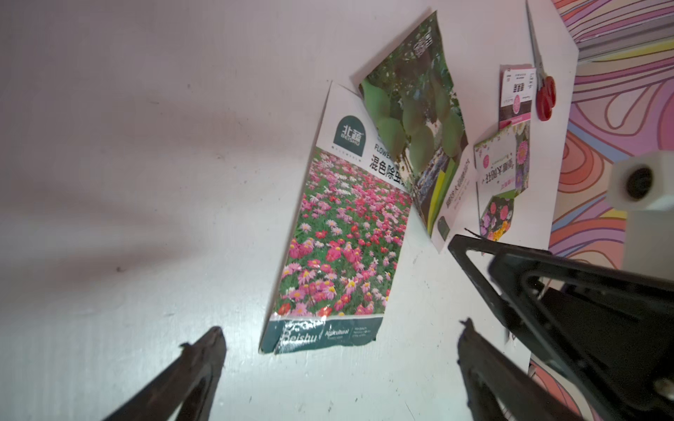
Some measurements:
how far ahead along the gripper direction is the green packet @ column 408, row 92
[inches]
Approx. 6.0in
Would you need to slide right to line up with the green packet @ column 408, row 92? Return a boolean.
True
What distance along the pointing axis separates the jaws from the seed packet @ column 338, row 272, in inches?
Approx. 2.9in
